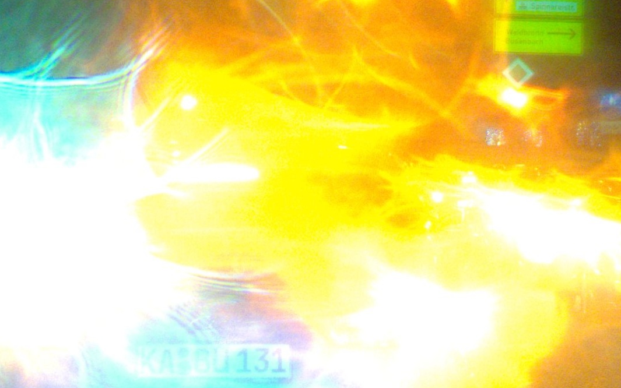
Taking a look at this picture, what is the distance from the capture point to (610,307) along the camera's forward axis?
19049 mm

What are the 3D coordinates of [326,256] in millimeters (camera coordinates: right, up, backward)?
(51, -190, -6149)

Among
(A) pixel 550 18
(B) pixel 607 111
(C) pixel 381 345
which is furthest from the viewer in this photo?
(A) pixel 550 18

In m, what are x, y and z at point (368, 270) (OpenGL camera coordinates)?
(0.18, -0.24, -6.17)

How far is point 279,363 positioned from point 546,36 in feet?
146

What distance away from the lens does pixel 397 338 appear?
615 cm

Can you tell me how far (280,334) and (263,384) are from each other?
0.16m

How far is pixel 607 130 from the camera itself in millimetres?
46259

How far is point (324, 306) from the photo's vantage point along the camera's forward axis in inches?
241

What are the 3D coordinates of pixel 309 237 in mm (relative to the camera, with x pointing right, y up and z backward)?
(-3, -133, -6142)

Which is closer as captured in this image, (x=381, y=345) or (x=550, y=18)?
(x=381, y=345)

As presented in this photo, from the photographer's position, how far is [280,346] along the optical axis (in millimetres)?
6157

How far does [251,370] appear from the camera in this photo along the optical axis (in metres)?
6.08

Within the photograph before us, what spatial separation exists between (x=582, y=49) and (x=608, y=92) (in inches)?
163

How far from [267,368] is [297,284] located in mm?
270

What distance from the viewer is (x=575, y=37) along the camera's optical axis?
5010 cm

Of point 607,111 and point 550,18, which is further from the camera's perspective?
point 550,18

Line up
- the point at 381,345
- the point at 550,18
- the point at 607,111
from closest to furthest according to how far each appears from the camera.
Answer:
the point at 381,345, the point at 607,111, the point at 550,18

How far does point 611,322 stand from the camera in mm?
19022

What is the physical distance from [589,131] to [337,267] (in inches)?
1605

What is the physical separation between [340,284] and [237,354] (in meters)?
0.38

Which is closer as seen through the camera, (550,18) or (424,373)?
(424,373)

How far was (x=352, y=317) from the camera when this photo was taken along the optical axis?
6.13 m
